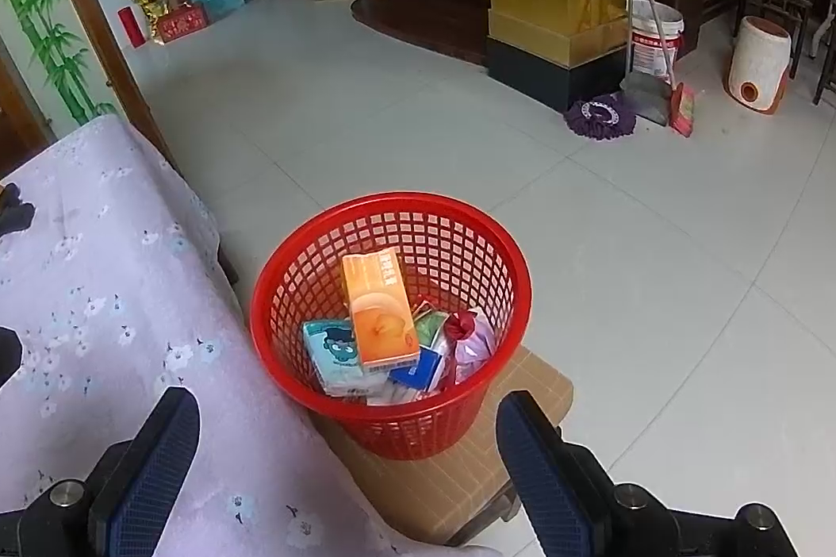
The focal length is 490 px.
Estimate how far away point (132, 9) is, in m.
3.608
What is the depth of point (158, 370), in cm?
37.9
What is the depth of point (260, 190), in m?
1.842
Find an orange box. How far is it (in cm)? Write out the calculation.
Position in the image: (375, 280)
Edge pixels: (351, 315), (408, 302)
Size in pixels = √((408 - 351)² + (315 - 302)²) = 58 px
Real size ≈ 4.6 cm
Distance = focal length × real size / size in pixels = 490 × 4.6 / 58 = 38.9 cm
